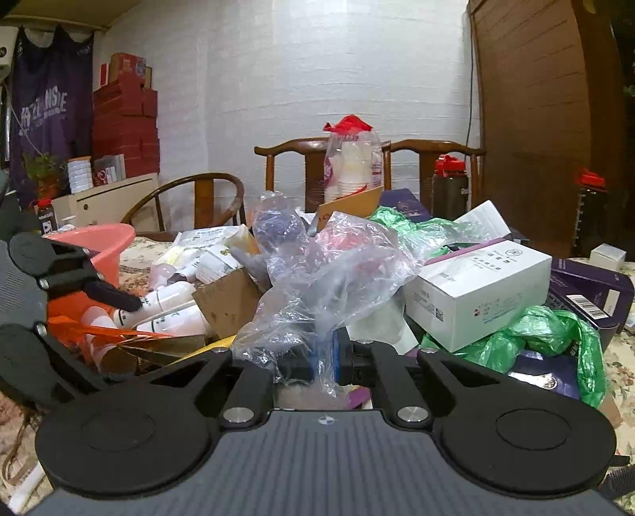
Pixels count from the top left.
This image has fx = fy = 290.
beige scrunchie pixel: No beige scrunchie in view
green bag in view: YES
can see the white carton: YES
estimated depth of point 133,159: 1.28 metres
point 384,97 vs point 525,153 farther: Point 384,97
